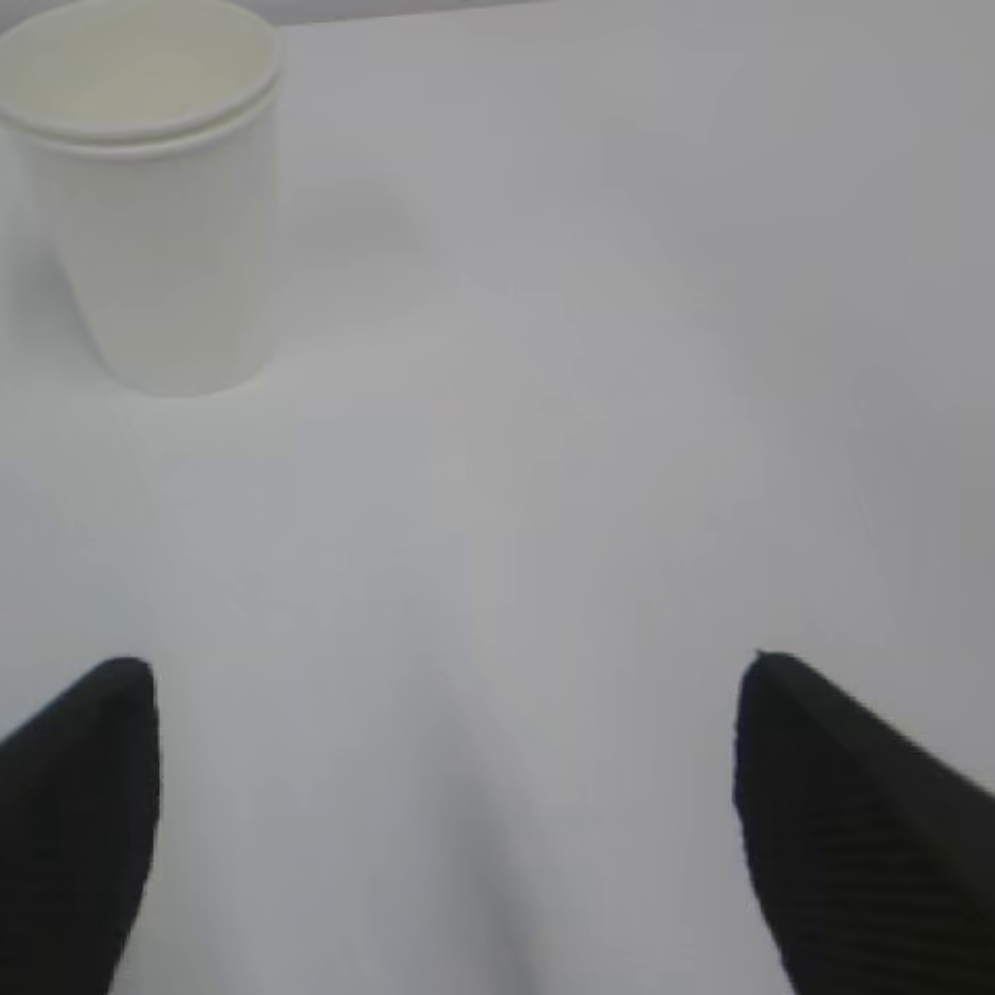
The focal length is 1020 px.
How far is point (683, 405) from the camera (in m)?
0.29
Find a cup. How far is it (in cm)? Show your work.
Position in the image: (150, 193)
Opposite edges: (34, 199), (276, 199)
Size in the image = 276 − 34 = 242 px
True size ≈ 5.9 cm
Depth = focal length × true size ÷ size in the image = 1020 × 5.9 ÷ 242 = 24.9 cm
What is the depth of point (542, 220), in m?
0.35
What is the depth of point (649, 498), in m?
0.26
